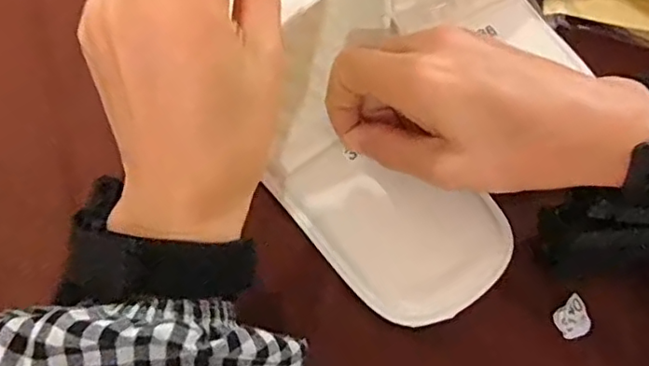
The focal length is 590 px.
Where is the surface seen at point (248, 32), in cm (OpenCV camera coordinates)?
(-2.7, -5.4, 21.4)

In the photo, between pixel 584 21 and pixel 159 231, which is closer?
pixel 159 231

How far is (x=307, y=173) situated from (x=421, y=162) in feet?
0.203

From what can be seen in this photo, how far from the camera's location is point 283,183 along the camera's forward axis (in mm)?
303

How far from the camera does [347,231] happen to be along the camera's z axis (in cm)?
28.7

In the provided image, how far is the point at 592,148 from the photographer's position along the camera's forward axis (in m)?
0.239

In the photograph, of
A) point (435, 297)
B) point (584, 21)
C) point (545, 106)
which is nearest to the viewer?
point (545, 106)

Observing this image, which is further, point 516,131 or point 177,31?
point 516,131

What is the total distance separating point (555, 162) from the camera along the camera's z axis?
244 mm

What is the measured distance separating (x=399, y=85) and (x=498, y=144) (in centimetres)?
4.8

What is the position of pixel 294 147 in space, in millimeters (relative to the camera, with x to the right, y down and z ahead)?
(-16, -18, 304)

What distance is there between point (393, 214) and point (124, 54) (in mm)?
149

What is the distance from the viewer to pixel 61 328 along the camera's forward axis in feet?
0.640

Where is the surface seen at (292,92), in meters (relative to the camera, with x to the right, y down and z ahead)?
(-0.017, -0.048, 0.316)

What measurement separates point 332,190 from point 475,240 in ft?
0.240

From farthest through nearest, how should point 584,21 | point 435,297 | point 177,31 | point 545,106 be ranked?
point 584,21 → point 435,297 → point 545,106 → point 177,31

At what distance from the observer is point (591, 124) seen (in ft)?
0.777

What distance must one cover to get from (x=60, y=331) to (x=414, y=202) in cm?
16.7

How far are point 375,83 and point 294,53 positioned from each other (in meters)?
0.080

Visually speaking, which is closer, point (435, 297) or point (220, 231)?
point (220, 231)

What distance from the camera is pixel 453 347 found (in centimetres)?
41.5

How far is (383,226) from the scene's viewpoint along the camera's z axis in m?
0.288

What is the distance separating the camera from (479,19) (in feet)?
1.126
